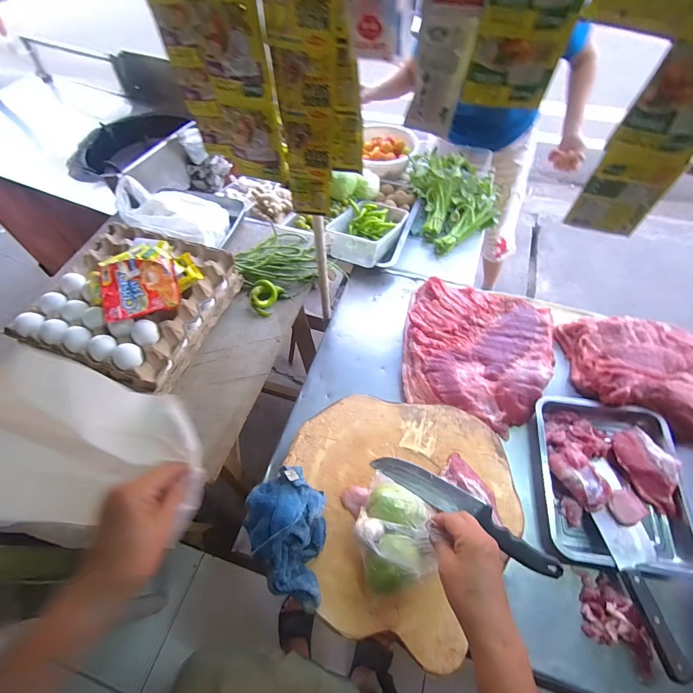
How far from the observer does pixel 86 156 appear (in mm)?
1151

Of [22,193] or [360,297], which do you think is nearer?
[360,297]

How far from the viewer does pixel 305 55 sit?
411 mm

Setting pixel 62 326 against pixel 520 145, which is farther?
pixel 520 145

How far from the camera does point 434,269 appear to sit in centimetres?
102.6

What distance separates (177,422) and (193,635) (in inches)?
46.58

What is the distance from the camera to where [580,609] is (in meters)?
0.602

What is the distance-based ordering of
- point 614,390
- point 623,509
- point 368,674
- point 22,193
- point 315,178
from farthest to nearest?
point 22,193, point 368,674, point 614,390, point 623,509, point 315,178

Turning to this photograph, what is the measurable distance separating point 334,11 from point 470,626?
646 mm

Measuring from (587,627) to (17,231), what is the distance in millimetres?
2100

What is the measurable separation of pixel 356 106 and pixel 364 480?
0.577 m

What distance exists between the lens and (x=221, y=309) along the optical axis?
2.335ft

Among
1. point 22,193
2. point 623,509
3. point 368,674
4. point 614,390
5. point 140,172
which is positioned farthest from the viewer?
point 22,193

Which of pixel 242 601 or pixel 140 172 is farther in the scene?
pixel 242 601

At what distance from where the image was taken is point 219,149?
576 mm

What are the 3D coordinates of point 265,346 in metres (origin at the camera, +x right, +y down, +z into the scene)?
(-0.163, -0.001, 0.704)

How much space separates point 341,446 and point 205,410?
0.261 metres

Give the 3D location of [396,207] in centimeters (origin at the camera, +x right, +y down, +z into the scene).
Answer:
(15.2, -42.6, 107.5)

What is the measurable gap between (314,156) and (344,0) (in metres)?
0.170

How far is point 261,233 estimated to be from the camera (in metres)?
0.883

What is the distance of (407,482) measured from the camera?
61.7 centimetres

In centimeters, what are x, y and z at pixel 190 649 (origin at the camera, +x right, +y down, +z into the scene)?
(-49.2, 95.6, 110.9)

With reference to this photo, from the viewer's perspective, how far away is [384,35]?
37.6 centimetres
